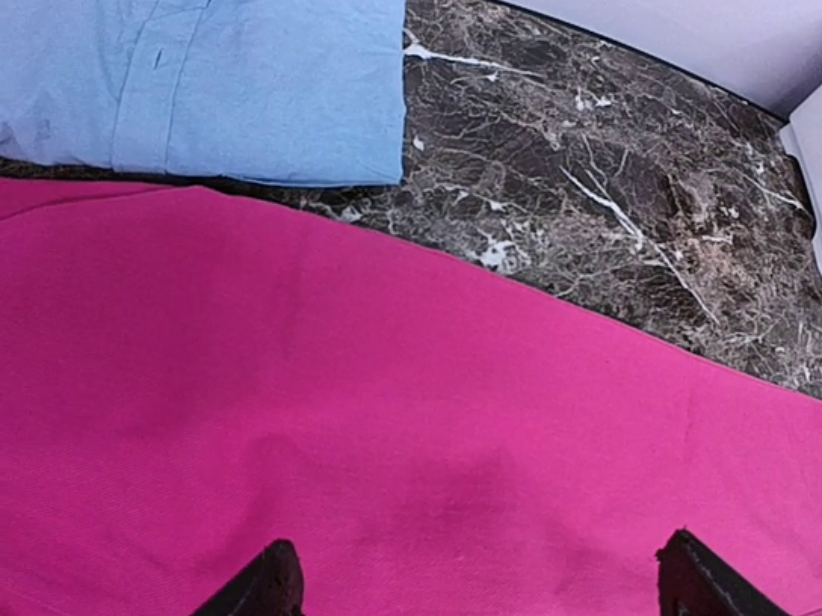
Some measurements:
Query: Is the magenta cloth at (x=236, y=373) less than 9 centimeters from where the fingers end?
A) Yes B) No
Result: B
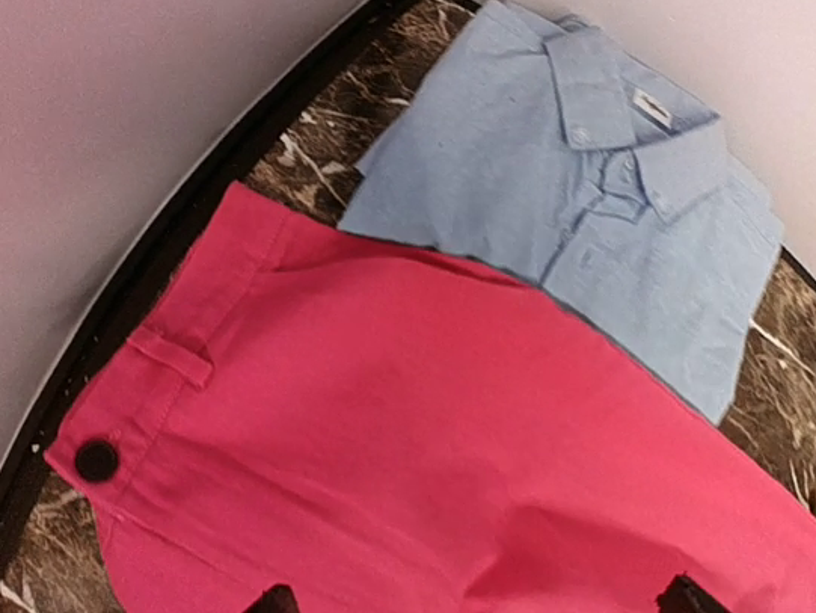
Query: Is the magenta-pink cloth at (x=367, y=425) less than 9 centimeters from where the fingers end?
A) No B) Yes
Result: A
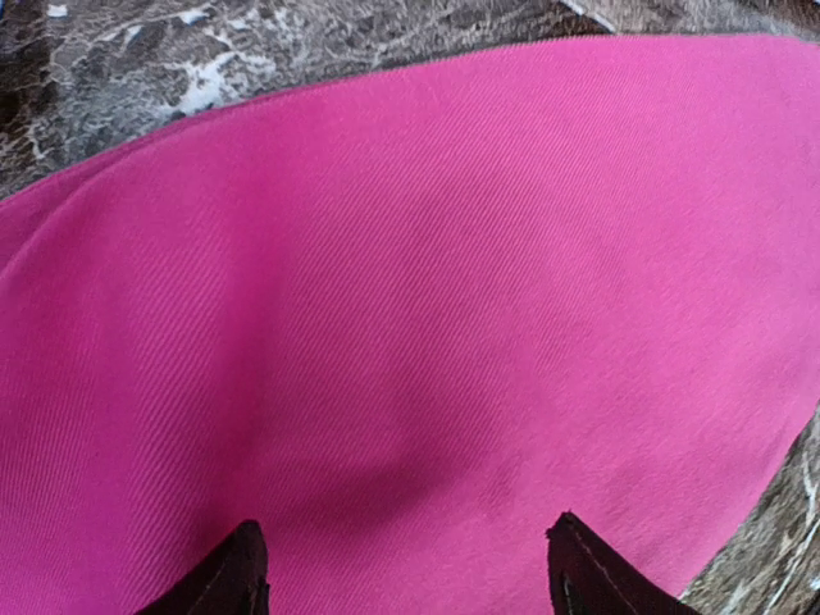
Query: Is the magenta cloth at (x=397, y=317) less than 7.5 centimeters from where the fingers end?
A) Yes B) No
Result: A
